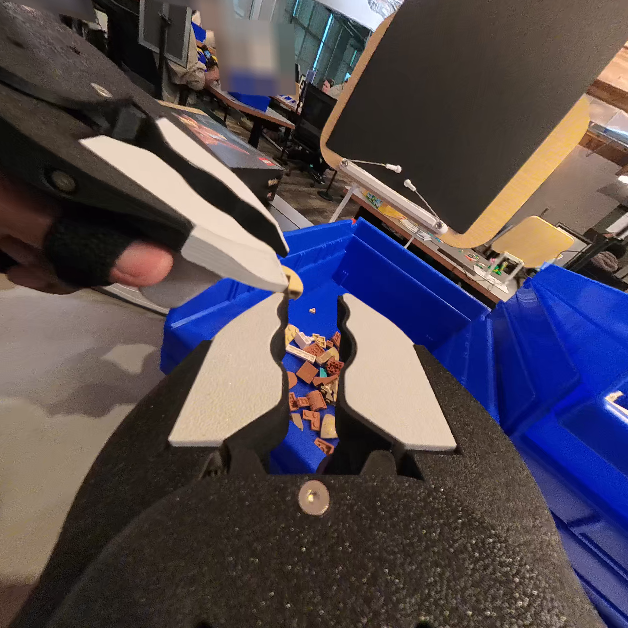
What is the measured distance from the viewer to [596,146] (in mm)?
4820

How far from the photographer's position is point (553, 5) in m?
0.355

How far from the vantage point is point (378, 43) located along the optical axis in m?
0.411

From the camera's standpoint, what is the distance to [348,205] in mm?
3960

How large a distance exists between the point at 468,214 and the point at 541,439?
35.4cm

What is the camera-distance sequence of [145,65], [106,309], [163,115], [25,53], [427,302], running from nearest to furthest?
[25,53], [163,115], [106,309], [427,302], [145,65]

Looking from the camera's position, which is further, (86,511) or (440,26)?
(440,26)

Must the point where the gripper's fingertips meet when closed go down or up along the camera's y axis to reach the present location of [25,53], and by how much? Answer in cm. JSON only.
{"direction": "up", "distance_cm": 7.4}

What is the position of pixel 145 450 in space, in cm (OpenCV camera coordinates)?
(-3.9, 3.1, 6.0)

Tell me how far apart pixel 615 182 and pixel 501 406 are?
165.0 cm

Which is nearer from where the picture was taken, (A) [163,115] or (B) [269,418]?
(B) [269,418]

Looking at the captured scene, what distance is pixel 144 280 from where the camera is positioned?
106mm

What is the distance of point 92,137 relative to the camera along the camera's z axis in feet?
0.293

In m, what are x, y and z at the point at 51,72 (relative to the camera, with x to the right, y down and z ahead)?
(-0.087, -0.080, 0.087)

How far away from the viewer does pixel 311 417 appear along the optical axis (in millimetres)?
228

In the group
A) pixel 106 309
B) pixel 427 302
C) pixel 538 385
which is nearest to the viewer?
pixel 538 385

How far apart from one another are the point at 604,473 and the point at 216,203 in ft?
0.887

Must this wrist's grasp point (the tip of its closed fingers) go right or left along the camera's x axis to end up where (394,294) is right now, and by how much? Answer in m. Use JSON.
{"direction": "right", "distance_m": 0.116}

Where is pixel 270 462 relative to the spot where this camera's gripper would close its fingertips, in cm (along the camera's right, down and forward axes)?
(-2.8, 10.4, 2.6)

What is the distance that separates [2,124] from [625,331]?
0.928ft

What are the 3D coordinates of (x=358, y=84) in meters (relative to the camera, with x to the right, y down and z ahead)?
(0.073, -0.375, 0.430)

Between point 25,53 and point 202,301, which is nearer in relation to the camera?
point 25,53

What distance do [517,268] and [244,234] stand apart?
6.036 feet

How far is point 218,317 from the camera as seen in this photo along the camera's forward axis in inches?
8.54

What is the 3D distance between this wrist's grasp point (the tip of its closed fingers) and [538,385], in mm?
170

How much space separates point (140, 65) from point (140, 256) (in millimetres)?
2592

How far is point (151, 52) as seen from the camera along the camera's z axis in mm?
1680
